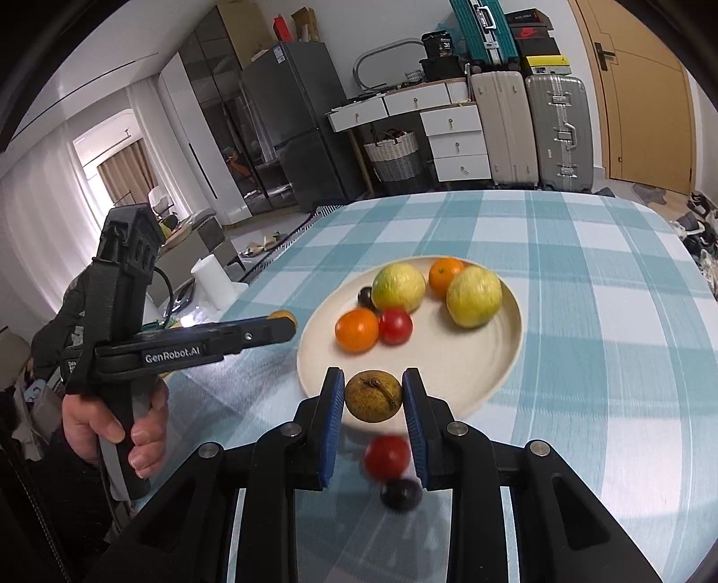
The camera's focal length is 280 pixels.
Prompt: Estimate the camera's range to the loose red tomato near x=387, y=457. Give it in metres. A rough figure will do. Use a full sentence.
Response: The loose red tomato near x=387, y=457 has a depth from the camera of 0.15 m.

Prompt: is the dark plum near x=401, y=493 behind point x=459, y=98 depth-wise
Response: No

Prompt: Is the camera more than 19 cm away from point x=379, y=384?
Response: No

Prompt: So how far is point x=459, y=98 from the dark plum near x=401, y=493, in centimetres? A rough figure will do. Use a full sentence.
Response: The distance separating point x=459, y=98 and the dark plum near x=401, y=493 is roughly 172 cm.

